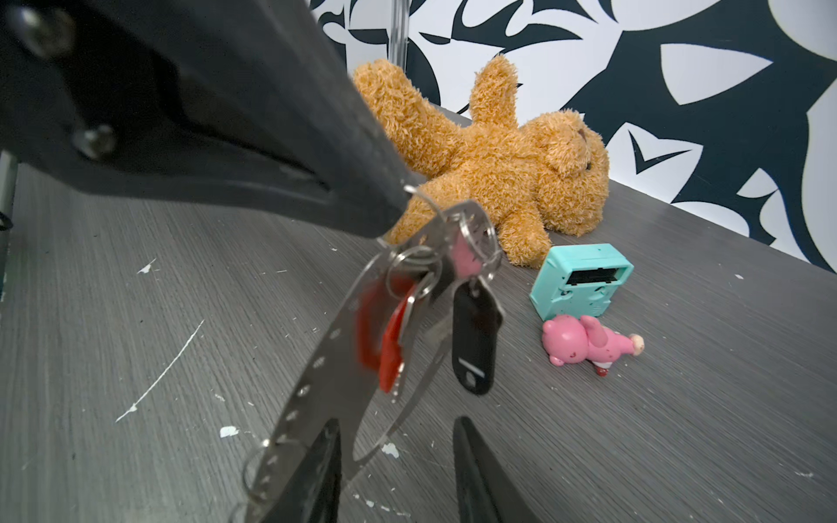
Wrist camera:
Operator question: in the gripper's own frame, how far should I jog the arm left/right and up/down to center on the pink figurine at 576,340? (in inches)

Move the gripper 5.3in to the right and 2.3in down.

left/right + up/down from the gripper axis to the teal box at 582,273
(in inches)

The alignment correction needed for the teal box at 582,273 in gripper coordinates is 6.2in to the right and 1.2in down.

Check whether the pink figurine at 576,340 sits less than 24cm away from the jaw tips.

Yes

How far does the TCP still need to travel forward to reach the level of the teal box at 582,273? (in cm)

15.6cm along the approach axis.

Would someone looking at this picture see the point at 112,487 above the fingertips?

No.

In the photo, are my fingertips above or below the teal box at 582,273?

In the photo, the fingertips are below the teal box at 582,273.

